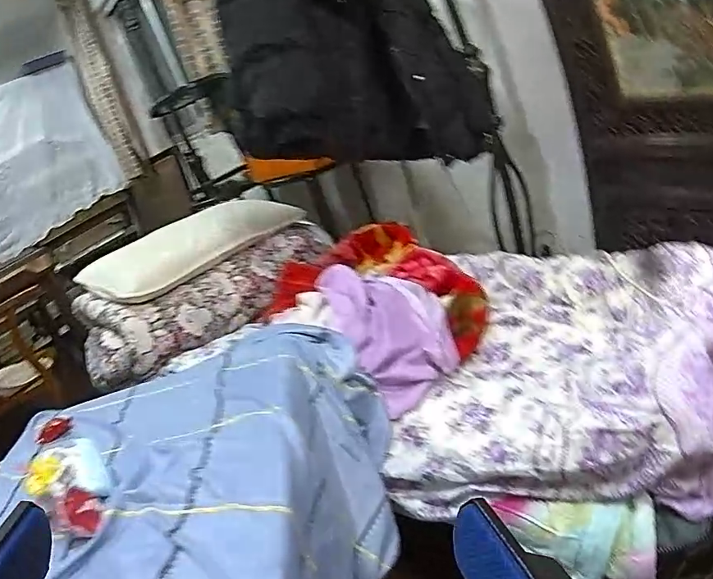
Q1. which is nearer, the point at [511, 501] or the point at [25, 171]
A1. The point at [511, 501].

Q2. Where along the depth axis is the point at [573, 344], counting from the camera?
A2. Approximately 818 millimetres.

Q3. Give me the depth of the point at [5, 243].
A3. Approximately 2786 millimetres.

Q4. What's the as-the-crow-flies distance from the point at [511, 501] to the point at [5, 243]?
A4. Approximately 3402 millimetres.

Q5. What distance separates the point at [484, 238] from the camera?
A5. Approximately 1624 millimetres.

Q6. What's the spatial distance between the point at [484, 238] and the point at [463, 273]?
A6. Approximately 562 millimetres.

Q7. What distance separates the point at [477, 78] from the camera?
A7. Approximately 1191 millimetres.

